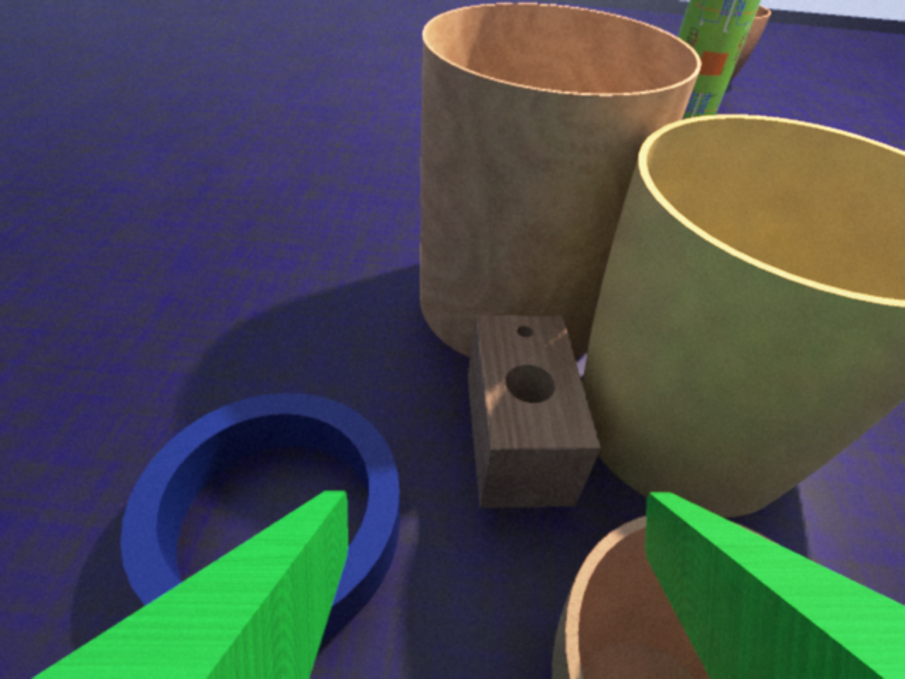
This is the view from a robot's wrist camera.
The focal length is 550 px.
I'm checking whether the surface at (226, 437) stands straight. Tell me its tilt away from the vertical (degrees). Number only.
1
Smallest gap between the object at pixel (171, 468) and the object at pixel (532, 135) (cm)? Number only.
7.6
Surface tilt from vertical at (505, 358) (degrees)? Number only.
90
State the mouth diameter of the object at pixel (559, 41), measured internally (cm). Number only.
11.2
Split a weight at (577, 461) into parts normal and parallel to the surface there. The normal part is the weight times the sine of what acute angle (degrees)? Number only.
0
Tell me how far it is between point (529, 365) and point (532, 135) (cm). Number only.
9.2
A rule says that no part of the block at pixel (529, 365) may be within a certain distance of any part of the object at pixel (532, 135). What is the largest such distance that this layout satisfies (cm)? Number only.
0.5
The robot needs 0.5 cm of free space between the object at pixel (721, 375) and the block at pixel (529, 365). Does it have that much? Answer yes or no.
Yes
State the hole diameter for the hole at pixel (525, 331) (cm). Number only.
0.7
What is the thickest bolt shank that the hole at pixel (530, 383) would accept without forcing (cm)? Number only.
2.1
